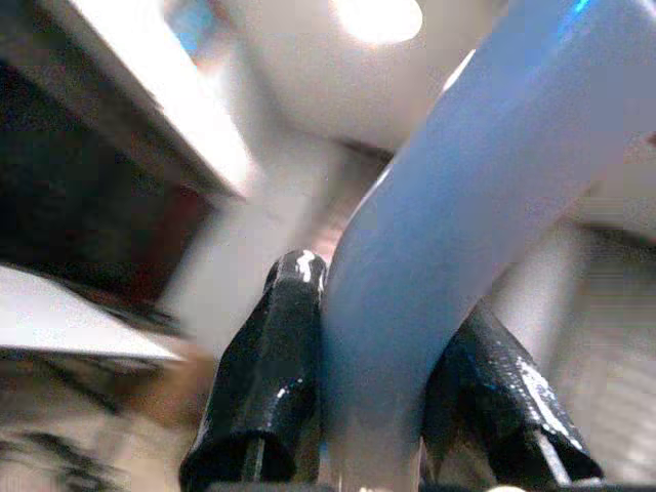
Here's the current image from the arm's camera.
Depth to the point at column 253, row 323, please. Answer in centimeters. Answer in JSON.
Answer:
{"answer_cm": 7.1}
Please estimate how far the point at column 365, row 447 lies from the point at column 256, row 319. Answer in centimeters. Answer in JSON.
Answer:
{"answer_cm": 2.9}
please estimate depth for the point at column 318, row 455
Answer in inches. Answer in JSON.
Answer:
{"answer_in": 2.6}
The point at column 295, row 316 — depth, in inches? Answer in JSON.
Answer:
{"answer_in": 2.7}
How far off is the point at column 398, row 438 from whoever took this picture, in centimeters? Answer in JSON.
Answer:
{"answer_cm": 7.2}
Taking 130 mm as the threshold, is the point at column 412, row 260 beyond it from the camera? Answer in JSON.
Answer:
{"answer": false}
